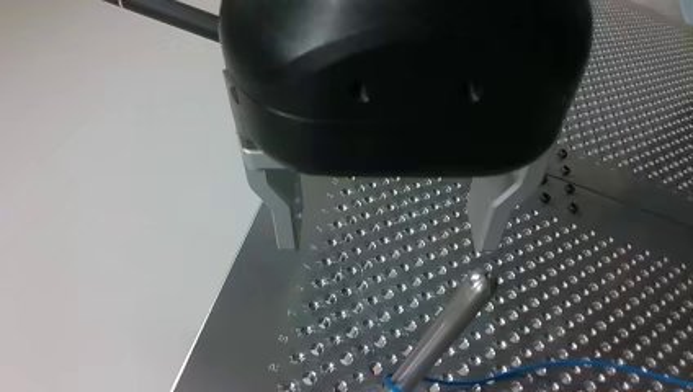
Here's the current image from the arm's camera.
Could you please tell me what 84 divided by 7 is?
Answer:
12
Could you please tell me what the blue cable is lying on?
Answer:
The perforated metal surface
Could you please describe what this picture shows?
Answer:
A black robotic gripper with two grey fingers hangs over a metal surface covered in rows of holes, with a metal rod and a blue cable near the bottom.
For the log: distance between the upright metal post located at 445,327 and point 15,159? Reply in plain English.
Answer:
approx 13.2 inches
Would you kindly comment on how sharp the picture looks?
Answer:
The picture is somewhat soft and slightly grainy, though the main shapes are clear.
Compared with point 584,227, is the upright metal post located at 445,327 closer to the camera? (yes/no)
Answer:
Yes
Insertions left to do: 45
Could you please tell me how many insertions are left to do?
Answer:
45 insertions
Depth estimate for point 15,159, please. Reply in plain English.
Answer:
Around 14.2 inches.
